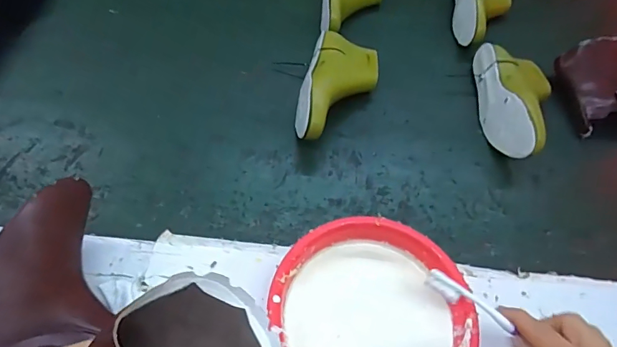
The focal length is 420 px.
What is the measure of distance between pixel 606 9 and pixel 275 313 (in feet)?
3.37

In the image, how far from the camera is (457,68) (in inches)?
29.84

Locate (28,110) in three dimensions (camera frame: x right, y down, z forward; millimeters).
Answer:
(-432, -97, 651)

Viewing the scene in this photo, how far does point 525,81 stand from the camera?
683 millimetres

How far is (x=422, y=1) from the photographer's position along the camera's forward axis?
0.86 metres

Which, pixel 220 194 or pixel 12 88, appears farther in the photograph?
pixel 12 88

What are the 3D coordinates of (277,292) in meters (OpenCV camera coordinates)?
(-0.029, 0.112, 0.399)

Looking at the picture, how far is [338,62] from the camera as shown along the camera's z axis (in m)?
0.66

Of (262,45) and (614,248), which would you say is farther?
(262,45)

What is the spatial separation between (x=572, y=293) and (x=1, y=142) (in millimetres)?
786

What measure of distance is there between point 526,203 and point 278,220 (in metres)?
0.36

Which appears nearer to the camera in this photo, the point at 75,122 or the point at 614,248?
the point at 614,248

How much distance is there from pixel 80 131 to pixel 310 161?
0.35 meters

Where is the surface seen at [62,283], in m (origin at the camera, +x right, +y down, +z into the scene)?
(-0.228, 0.101, 0.390)

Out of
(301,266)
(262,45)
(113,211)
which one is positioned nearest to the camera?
(301,266)

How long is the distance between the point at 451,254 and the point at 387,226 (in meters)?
0.16

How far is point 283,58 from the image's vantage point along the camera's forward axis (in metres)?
0.77

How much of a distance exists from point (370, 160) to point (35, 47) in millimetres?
630

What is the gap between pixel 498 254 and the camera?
55.0 centimetres

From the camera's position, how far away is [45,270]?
0.38m

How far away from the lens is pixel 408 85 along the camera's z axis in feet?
2.38

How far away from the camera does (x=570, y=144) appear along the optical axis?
26.75 inches

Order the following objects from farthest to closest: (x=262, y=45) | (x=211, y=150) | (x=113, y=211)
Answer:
(x=262, y=45), (x=211, y=150), (x=113, y=211)
